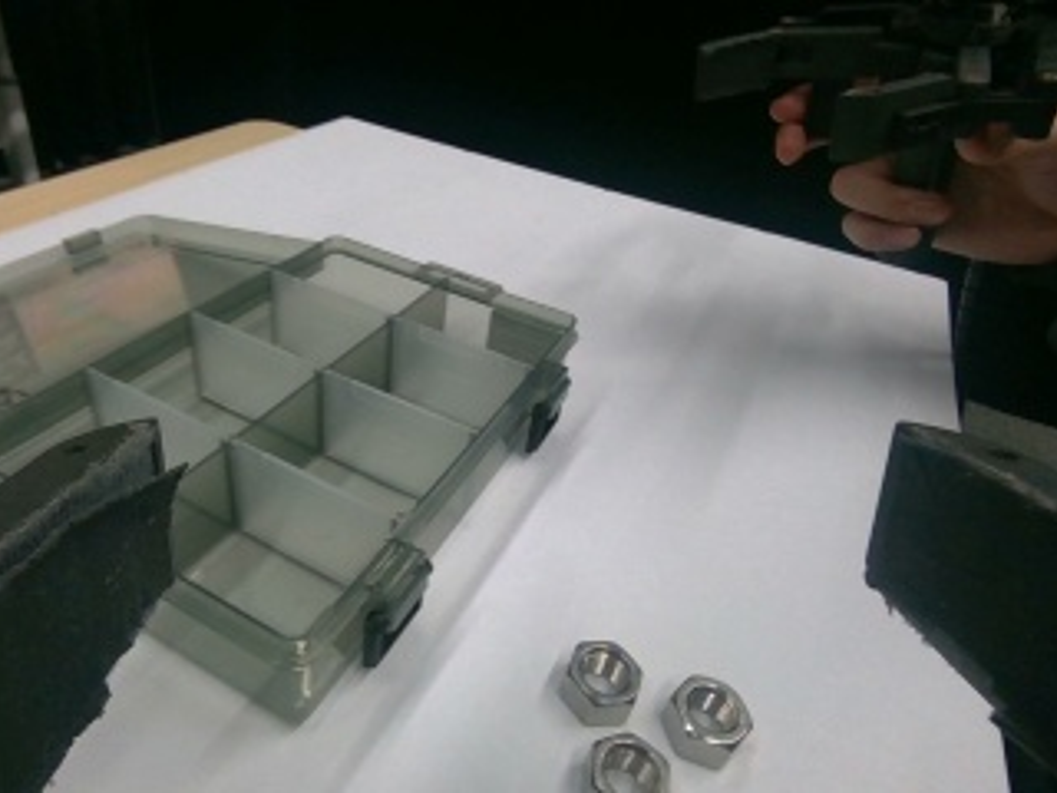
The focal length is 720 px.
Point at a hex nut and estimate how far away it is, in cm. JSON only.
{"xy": [622, 758], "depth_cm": 19.6}
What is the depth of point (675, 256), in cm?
48.4
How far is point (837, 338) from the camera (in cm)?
41.8
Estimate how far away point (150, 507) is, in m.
0.076
